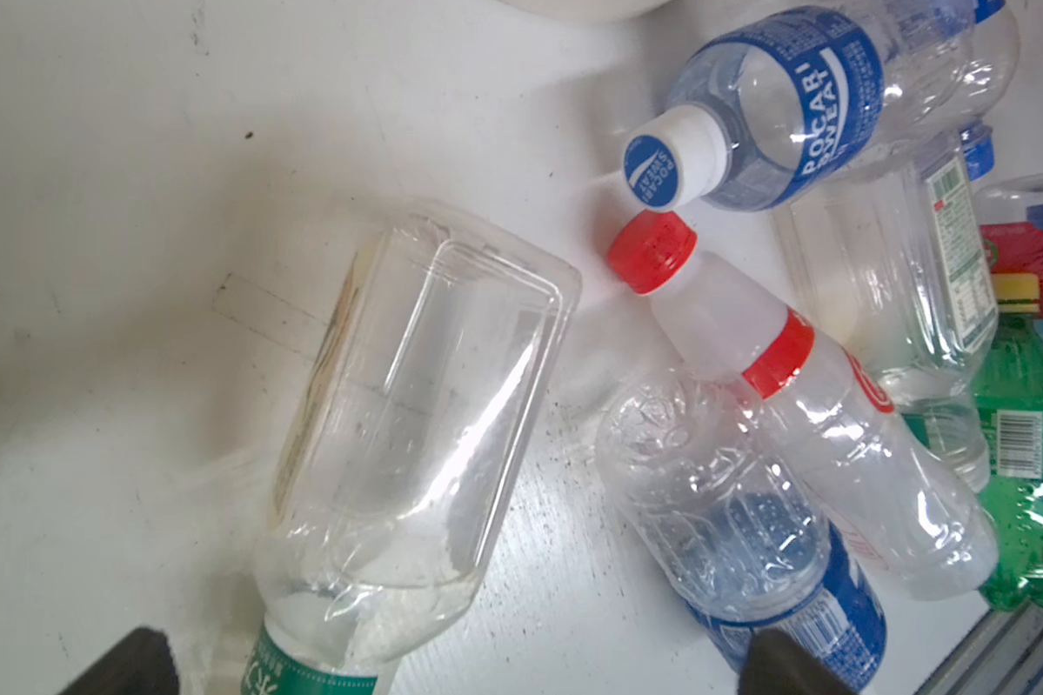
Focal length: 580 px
Of the green bottle at pixel (x=1027, y=399) and the Pocari Sweat bottle at pixel (x=841, y=73), is the Pocari Sweat bottle at pixel (x=841, y=73) the one that isn't nearer the camera? No
From the camera's view, which side of the green bottle at pixel (x=1027, y=399) should I push, left or right, to slide it toward the Pocari Sweat bottle at pixel (x=841, y=73)? Right
If this photo were mirrored horizontally, which would appear on the left, the green bottle at pixel (x=1027, y=399) or the Pocari Sweat bottle at pixel (x=841, y=73)? The green bottle
Reading the image line by line, starting at the top like a page of text, which of the labelled bottle at pixel (x=899, y=504) or the Pocari Sweat bottle at pixel (x=841, y=73) comes later? The labelled bottle
If the two were slid sideways, each keeping its distance from the camera, until they overlapped in the picture, which of the green bottle at pixel (x=1027, y=399) or the Pocari Sweat bottle at pixel (x=841, y=73) would be partly hidden? The green bottle
